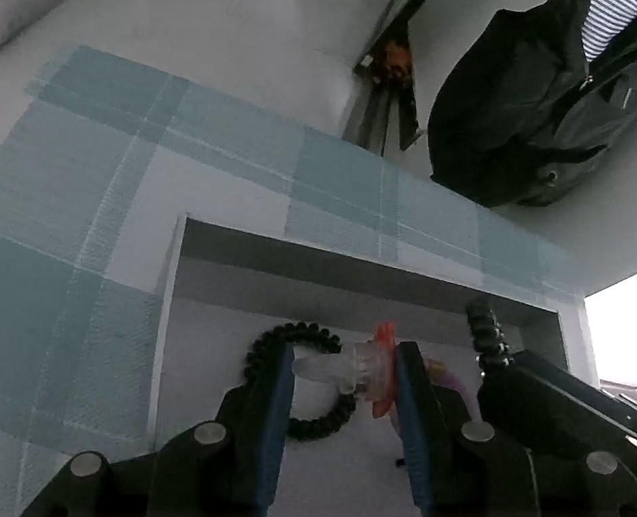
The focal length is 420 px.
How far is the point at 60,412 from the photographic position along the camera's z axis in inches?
4.87

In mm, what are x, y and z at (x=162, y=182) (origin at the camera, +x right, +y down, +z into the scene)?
(-74, -36, 185)

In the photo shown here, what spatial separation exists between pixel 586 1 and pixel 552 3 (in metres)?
0.044

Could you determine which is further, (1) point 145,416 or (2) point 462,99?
(2) point 462,99

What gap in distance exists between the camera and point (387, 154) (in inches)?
35.70

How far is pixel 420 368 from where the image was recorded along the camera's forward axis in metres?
0.098

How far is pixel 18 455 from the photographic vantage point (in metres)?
0.108

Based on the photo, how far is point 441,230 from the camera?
0.266m

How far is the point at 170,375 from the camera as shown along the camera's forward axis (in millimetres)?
147

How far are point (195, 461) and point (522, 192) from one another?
0.495 metres

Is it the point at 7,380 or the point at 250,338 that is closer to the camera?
the point at 7,380

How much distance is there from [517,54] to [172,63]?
2.212 feet

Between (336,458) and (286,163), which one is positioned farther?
(286,163)

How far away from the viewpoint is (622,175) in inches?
16.28

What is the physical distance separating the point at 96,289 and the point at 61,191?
49 mm

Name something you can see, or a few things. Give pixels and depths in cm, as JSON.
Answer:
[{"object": "clip", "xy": [365, 374], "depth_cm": 11.0}, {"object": "checked cloth", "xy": [38, 266], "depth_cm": 14.0}, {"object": "tray", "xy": [342, 260], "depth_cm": 13.9}]

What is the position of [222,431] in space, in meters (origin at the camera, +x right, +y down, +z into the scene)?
(-0.020, 0.035, 0.078)

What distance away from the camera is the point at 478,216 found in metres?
0.293
